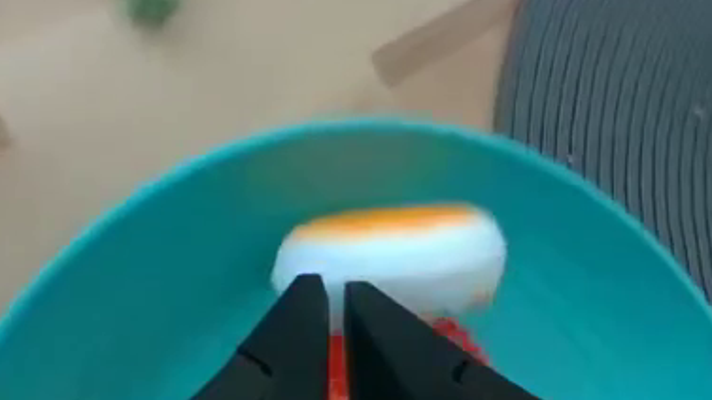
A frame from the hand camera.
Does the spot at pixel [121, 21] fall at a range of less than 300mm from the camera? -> Yes
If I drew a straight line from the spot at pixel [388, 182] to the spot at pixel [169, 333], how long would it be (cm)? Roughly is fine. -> 6cm
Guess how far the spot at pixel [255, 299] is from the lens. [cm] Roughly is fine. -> 14cm
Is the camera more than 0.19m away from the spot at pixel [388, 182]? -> No
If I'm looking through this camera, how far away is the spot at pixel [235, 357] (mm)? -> 73mm
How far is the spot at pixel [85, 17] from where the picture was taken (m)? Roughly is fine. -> 0.15m
